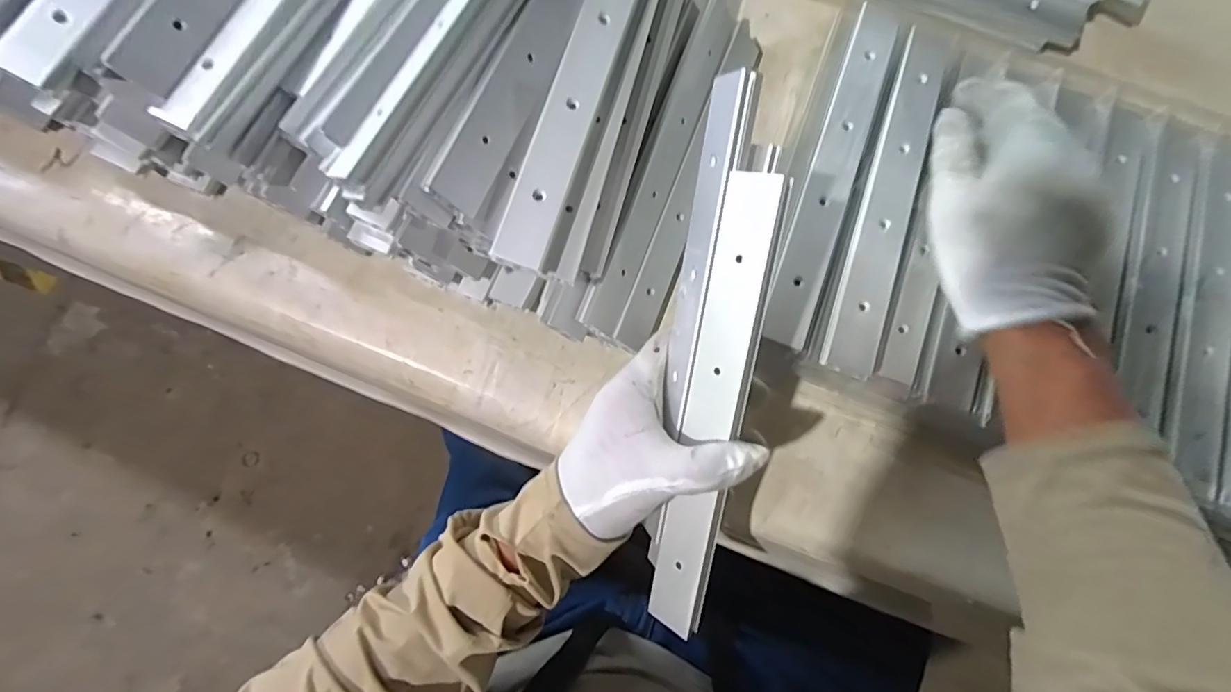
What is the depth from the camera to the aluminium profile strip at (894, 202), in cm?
36.3
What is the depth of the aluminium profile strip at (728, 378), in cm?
30.0
